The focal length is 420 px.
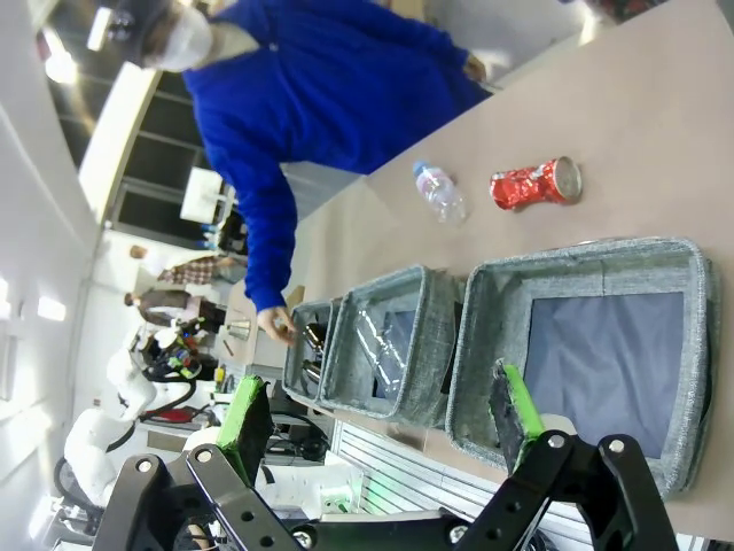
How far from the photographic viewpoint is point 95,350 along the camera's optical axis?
4.608m

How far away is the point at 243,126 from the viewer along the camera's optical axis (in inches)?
33.32

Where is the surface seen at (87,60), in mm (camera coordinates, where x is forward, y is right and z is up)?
(3451, -3133, 2503)

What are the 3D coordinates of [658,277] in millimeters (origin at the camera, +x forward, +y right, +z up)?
(342, 285, 7)

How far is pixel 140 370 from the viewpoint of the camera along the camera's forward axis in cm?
110.0

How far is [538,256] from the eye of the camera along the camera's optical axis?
0.403 metres

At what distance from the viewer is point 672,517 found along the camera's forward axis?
0.274m

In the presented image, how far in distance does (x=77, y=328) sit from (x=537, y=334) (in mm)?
5549

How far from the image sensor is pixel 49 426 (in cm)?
343.6

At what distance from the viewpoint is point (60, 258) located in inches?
136.40

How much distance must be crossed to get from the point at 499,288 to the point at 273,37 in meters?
0.668

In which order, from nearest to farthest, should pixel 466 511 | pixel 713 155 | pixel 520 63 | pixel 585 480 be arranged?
pixel 585 480, pixel 713 155, pixel 466 511, pixel 520 63

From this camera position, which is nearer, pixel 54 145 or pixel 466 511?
pixel 466 511

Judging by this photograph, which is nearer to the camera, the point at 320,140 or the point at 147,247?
the point at 320,140

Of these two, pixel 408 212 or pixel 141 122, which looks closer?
pixel 408 212

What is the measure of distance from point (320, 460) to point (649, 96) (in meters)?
2.580

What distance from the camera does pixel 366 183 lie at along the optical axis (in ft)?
3.359

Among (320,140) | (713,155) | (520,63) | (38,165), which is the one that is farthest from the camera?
(38,165)

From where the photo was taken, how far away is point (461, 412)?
1.566ft

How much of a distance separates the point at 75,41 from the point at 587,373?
17.198 ft

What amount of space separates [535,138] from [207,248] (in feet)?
17.676

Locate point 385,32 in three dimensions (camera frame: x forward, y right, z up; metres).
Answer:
(0.812, 0.040, 0.556)

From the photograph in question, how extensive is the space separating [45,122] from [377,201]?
3087mm
